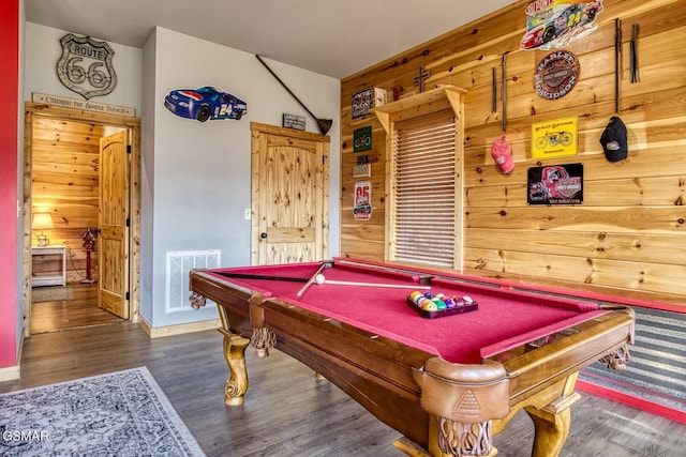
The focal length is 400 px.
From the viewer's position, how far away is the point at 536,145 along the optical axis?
9.66 ft

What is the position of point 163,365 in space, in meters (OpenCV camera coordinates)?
(-1.35, 1.03, 3.00)

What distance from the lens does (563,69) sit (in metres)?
2.82

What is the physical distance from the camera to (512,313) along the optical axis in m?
1.56

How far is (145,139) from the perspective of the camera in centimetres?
401

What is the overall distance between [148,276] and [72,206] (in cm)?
399

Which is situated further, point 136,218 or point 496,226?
point 136,218

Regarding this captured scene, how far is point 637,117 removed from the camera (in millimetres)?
2480

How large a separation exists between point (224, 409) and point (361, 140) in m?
3.22

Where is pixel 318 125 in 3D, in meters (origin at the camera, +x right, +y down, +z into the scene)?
(-0.29, -1.24, 4.78)

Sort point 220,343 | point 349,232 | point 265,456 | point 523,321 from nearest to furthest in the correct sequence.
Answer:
1. point 523,321
2. point 265,456
3. point 220,343
4. point 349,232

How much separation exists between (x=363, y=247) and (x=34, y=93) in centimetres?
350

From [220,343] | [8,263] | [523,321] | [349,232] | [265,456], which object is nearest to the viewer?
[523,321]

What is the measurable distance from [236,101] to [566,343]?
3677 mm

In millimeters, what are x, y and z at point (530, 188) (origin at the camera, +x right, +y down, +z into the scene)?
(1398, -296, 2977)

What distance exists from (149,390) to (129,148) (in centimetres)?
269

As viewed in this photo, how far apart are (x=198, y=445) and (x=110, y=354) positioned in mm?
1716

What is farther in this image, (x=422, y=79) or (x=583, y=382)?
(x=422, y=79)

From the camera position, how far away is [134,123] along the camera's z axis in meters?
4.12

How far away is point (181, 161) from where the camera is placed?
3854 millimetres

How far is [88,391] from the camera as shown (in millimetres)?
2516

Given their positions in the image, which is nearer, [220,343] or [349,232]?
[220,343]

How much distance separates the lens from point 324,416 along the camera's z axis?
7.45 feet
